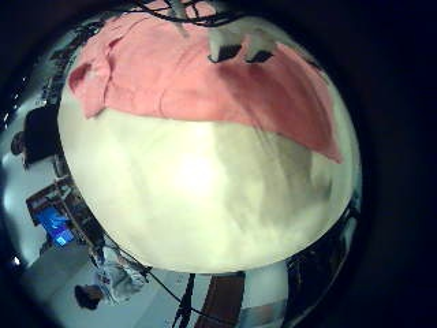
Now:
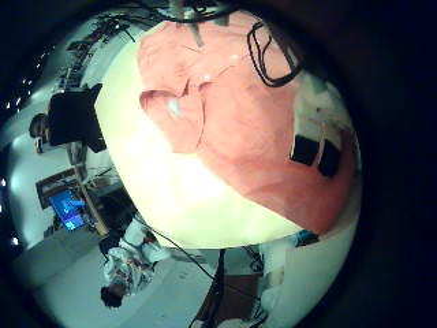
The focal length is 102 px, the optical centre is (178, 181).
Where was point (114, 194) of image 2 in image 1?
hidden
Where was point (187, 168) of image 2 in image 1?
[116, 185]
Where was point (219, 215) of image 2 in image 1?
[169, 243]
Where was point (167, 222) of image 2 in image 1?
[126, 242]
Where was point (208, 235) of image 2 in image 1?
[168, 261]
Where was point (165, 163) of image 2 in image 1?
[99, 179]
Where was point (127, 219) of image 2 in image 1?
hidden
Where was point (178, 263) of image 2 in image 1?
hidden
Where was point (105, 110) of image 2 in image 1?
[61, 123]
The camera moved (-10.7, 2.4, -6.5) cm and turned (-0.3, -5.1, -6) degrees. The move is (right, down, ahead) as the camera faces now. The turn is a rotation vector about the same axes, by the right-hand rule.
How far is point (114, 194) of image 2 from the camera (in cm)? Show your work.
Same point in image 1: hidden, so can't triangulate
Depth ≈ 176.5 cm
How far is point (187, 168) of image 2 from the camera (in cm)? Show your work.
Same point in image 1: (116, 185)
Lens distortion: too large to triangulate
Depth ≈ 22.4 cm
